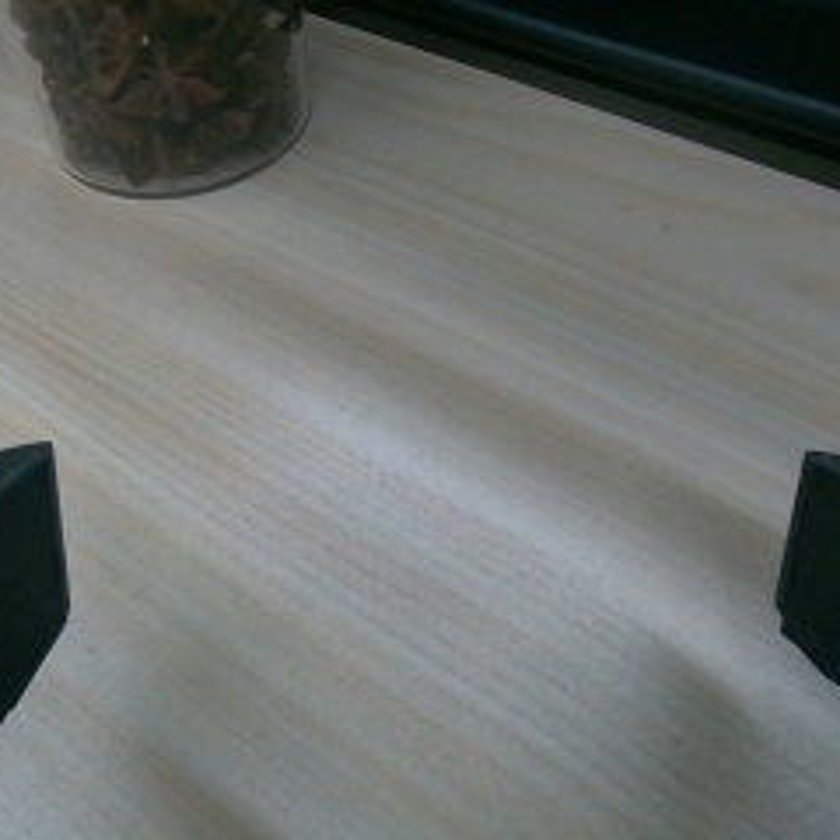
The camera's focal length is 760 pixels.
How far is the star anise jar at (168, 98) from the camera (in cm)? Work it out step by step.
Actual size: about 5.8 cm
Edge pixels: (40, 98), (306, 98)
Size in pixels = 306 - 40 = 266 px
Depth = focal length * actual size / size in pixels = 760 * 5.8 / 266 = 16.6 cm
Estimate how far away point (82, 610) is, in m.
0.115
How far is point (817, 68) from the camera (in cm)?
16.5
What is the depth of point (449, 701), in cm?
10.5
